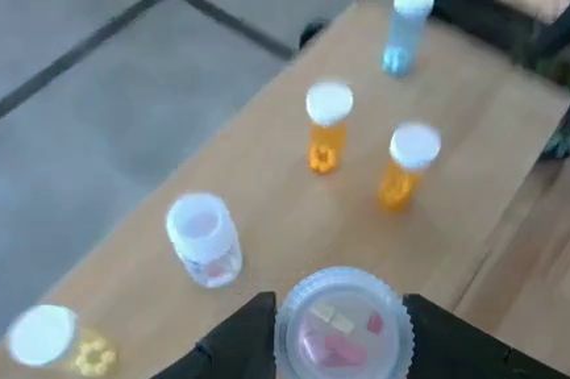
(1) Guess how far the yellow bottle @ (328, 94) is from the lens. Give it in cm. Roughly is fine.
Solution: 25 cm.
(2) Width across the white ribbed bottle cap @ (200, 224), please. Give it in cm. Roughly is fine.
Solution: 3 cm.
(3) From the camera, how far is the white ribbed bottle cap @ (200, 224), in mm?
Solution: 215 mm.
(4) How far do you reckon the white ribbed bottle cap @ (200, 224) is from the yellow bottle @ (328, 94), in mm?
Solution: 108 mm.
